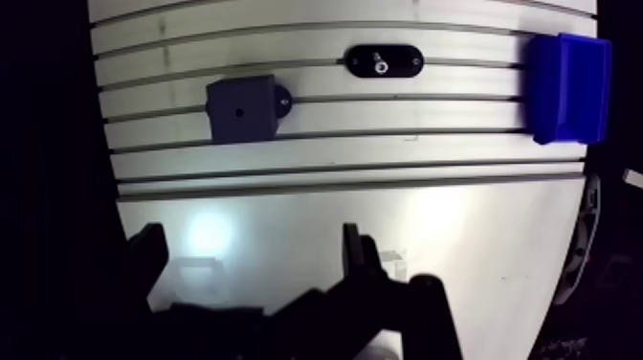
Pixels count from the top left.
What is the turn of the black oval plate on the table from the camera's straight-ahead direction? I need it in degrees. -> ~90°
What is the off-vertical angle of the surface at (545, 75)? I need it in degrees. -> ~2°
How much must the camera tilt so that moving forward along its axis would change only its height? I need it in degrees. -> ~19°
